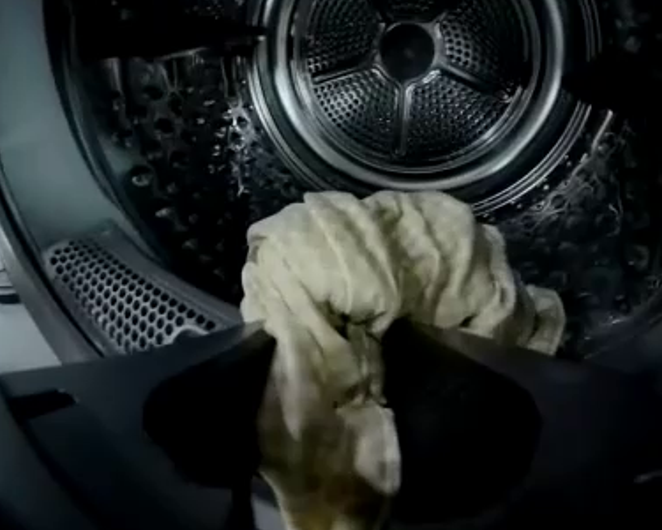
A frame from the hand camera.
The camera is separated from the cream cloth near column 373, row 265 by 96 mm.
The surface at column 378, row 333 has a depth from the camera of 97 mm.
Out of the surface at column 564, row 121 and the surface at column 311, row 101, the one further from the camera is the surface at column 311, row 101.
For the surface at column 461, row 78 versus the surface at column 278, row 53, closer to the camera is the surface at column 461, row 78.
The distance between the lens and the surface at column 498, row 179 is 355 mm.
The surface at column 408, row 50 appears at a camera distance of 322 mm.
